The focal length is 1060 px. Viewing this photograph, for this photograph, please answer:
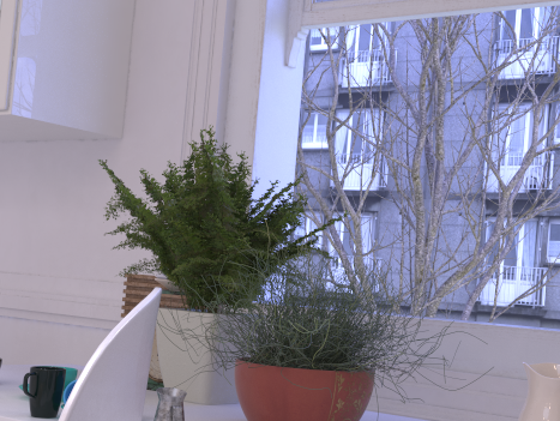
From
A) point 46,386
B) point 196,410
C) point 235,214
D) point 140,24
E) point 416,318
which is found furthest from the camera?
point 140,24

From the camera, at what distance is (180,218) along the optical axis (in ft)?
6.67

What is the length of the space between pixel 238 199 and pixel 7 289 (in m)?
1.45

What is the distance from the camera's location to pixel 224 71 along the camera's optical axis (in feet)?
9.40

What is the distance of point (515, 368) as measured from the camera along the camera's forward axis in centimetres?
227

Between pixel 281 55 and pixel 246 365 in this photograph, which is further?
pixel 281 55

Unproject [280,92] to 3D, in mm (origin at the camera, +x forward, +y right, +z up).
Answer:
(2876, 1, 317)

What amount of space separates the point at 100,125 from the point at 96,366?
2.10 metres

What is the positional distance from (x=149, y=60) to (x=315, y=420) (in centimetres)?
159

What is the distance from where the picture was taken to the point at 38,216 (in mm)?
3250

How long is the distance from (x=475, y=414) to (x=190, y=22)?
4.41 feet

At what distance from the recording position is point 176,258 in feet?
6.79

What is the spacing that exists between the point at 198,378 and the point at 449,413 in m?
0.61

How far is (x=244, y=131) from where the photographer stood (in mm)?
2825

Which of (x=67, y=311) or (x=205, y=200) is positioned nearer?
(x=205, y=200)

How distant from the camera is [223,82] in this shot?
2861mm

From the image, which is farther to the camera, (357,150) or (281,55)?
(357,150)

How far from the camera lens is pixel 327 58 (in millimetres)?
6857

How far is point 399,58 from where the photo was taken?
21.4 feet

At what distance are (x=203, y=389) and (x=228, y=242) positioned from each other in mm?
280

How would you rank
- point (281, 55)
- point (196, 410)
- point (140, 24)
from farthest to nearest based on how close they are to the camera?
point (140, 24)
point (281, 55)
point (196, 410)

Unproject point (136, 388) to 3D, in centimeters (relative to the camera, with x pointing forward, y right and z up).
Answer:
(106, -14, -18)

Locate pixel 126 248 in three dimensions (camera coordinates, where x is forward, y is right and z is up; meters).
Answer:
(3.00, -0.43, -0.11)
